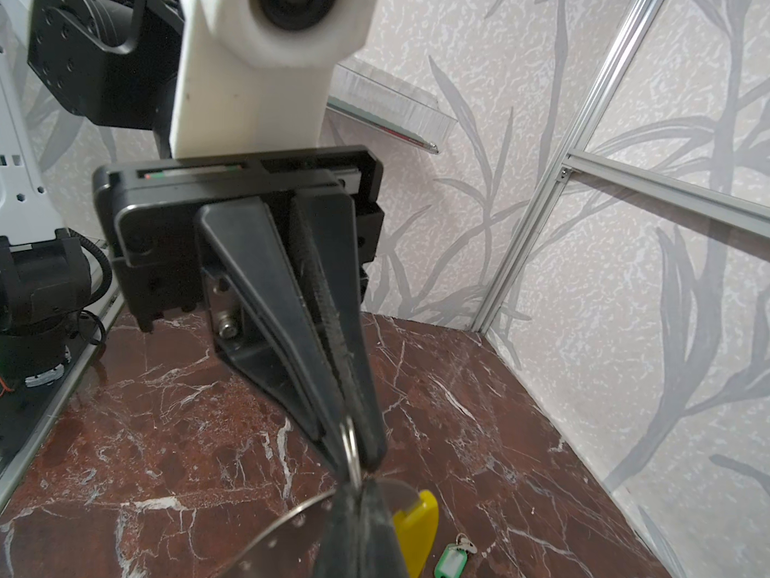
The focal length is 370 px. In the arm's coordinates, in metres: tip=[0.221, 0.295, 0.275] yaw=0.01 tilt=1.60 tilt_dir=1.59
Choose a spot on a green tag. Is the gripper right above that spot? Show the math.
Green tag: at (452, 560)
Spot straight below the gripper: (349, 497)
Offset right in the picture ≈ 0.196 m
Offset up in the picture ≈ 0.164 m (as if seen from straight overhead; perspective puts the point's pixel below the landing spot)
Picture right, in the arm's axes = (cos(yaw), sin(yaw)) = (cos(0.01), sin(0.01)) = (1.000, 0.010)
Picture up, in the arm's axes = (-sin(yaw), cos(yaw)) = (-0.010, 1.000)
Move = offset right × picture right + offset up × picture up = 0.196 × (1.000, 0.010) + 0.164 × (-0.010, 1.000) = (0.194, 0.166) m
New position = tip + move = (0.221, 0.295) + (0.194, 0.166) = (0.415, 0.461) m
Distance to move = √(0.194² + 0.166²) = 0.255 m
Lined up (within 0.02 m)? 0.255 ≥ 0.02, so no
